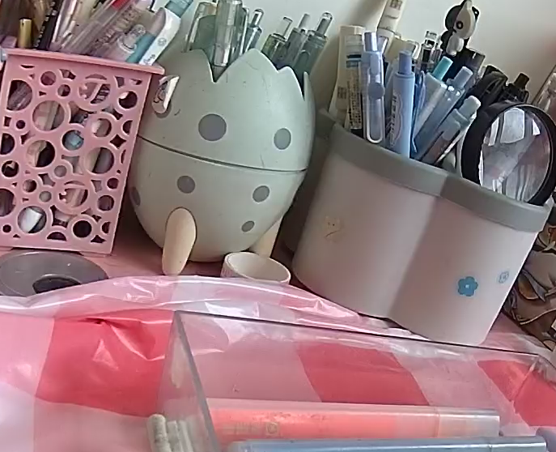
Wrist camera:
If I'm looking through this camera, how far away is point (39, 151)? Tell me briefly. That's 27.6 cm.
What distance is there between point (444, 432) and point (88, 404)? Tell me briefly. Roughly 13.5 cm in a straight line.
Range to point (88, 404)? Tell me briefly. About 18.9 cm from the camera.
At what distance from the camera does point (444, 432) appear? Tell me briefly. Roughly 21.9 cm from the viewpoint.
